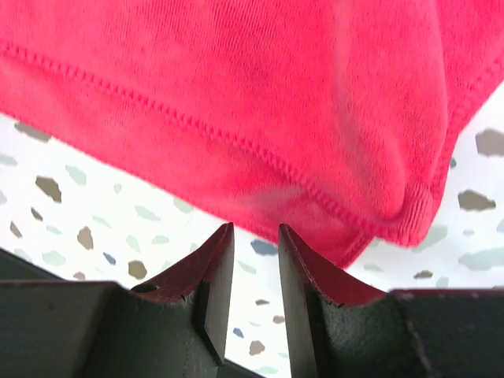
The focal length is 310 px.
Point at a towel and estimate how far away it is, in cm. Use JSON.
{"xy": [313, 116], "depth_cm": 13.3}
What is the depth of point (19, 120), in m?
0.168
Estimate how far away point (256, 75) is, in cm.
13.0
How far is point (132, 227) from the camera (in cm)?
20.0
